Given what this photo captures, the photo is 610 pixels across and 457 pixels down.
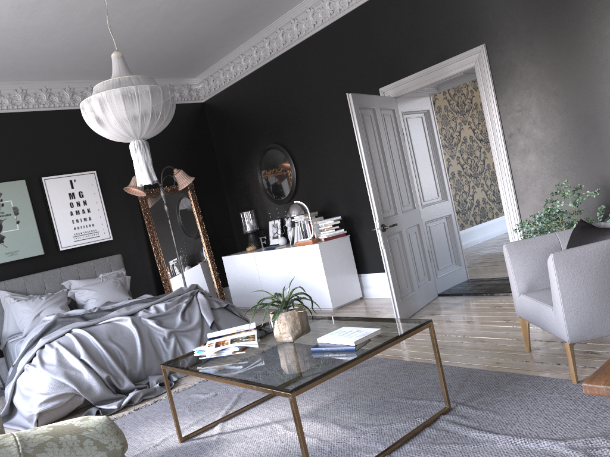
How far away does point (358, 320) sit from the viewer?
3484mm

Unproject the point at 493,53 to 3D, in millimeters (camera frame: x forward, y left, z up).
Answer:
(5089, -1817, 1786)

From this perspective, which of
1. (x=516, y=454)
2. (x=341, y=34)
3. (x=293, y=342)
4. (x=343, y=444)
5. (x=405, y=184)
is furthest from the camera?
(x=341, y=34)

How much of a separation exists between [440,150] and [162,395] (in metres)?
4.28

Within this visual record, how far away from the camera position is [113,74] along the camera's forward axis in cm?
442

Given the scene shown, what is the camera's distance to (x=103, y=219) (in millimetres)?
7838

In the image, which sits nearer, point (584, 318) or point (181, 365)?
point (584, 318)

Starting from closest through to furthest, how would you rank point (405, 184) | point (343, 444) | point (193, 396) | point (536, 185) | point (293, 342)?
point (343, 444)
point (293, 342)
point (193, 396)
point (536, 185)
point (405, 184)

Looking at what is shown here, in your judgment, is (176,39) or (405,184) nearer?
(405,184)

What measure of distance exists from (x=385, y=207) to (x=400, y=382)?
7.20ft

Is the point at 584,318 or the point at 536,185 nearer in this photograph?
the point at 584,318

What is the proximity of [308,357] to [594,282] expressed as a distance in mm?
1688

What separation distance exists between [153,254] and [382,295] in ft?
12.0

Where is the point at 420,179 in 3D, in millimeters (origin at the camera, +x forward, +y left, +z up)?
(6330, -1389, 716)

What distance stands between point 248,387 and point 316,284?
414 centimetres

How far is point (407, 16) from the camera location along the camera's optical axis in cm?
572

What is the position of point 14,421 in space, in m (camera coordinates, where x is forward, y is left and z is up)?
(4.91, 2.70, -1.70)

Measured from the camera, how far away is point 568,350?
310 cm

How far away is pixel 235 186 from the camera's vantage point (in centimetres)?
894

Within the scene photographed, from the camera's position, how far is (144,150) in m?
4.46

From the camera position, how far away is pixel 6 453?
48.8 inches

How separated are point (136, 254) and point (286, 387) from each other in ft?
20.4

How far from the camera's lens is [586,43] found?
14.6 feet
